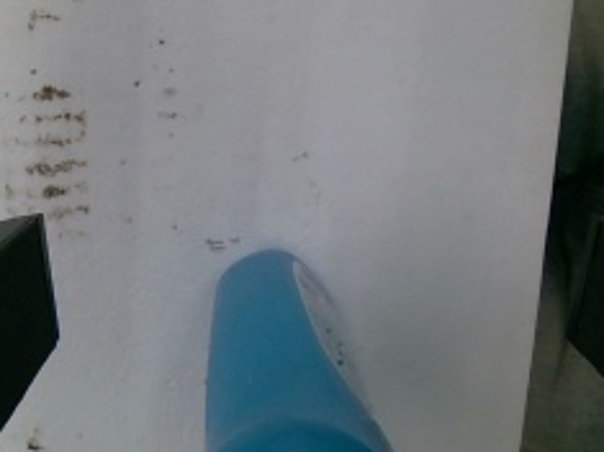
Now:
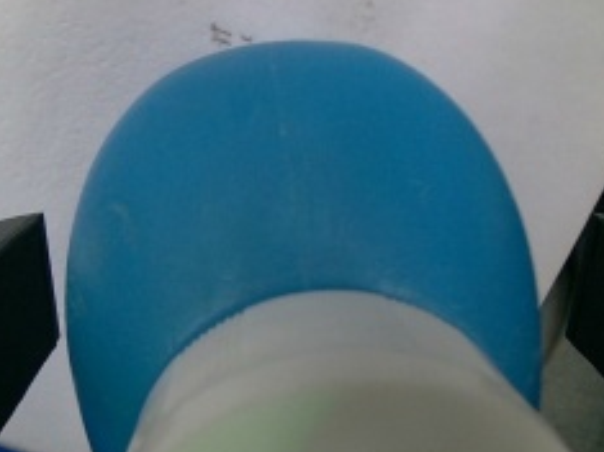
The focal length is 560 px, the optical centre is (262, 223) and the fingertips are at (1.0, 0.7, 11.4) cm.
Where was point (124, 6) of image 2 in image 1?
[140, 251]
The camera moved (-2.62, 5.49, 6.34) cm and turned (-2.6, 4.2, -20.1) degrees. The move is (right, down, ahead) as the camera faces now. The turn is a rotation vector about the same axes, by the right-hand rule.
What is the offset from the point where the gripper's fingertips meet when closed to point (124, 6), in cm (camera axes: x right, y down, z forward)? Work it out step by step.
In image 1: (140, 251)
Lens distortion: small
Corrected for the turn = (140, 251) rotated by (2.6, -4.2, 20.1) degrees = (99, 175)
Parallax in y = 175 − 6 = 169 px
Pixels from centre = 175 − 223 = -48 px
Depth = (focal length × move down − pixels from centre × move ahead) / parallax = (560 × 5.49 − (-48) × 6.34) / 169 = (3074.4 − (-304.32)) / 169 = 3378.72 / 169 = 20.0 cm
Right of the camera = (x − centre x) × depth / focal length = (124 − 262) × 20.0 / 560 = -4.9 cm
Down from the camera = (y − centre y) × depth / focal length = (6 − 223) × 20.0 / 560 = -7.8 cm
Offset = (right, down, depth) − fingertips = (-4.9, -7.8, 20.0) − (1.0, 0.7, 11.4) = (-5.9, -8.5, 8.6) cm
Is that point where the fingertips would close? no
